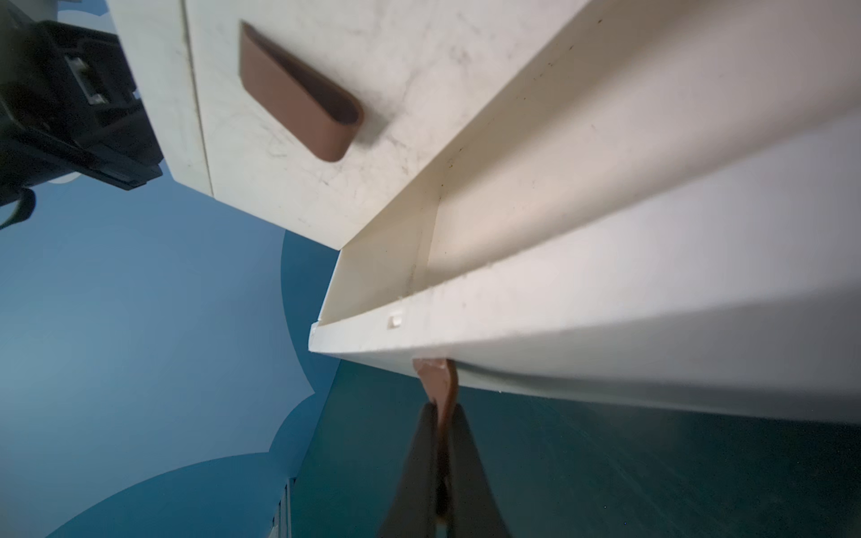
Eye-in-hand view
> the brown handle near (306, 101), width
(A) 3.0 in
(B) 1.8 in
(C) 1.1 in
(D) 0.7 in
D
> How far from the camera would you say the brown handle near (306, 101) is?
(A) 3.3 in
(B) 2.1 in
A
